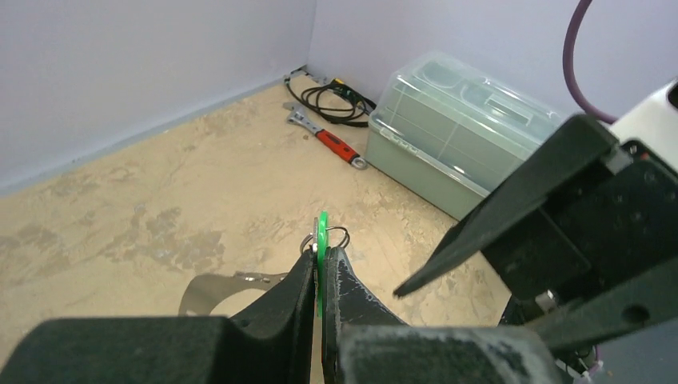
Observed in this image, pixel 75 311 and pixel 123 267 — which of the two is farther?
pixel 123 267

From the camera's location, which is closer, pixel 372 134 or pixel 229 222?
pixel 229 222

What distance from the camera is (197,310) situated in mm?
473

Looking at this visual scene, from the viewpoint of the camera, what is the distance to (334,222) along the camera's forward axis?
62.6cm

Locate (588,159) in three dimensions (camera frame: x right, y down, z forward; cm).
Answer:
(10.8, -1.6, 15.0)

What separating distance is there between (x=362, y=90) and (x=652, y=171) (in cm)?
83.0

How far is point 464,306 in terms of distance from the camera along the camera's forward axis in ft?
1.861

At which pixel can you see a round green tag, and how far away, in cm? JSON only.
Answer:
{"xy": [322, 230], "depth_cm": 13.8}

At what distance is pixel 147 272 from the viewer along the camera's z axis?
1.623ft

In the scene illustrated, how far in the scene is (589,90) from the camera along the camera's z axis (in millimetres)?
613

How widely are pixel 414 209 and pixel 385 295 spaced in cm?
20.6

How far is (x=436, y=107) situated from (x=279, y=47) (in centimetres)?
48.3

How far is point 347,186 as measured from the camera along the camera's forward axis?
69.5 cm

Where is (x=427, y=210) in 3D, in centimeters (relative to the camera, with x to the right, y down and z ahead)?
(16.8, 3.0, 69.6)

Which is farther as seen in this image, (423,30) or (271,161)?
(423,30)

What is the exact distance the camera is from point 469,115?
1.844 ft

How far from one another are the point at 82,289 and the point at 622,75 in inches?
35.11

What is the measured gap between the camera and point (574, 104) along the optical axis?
2.080 ft
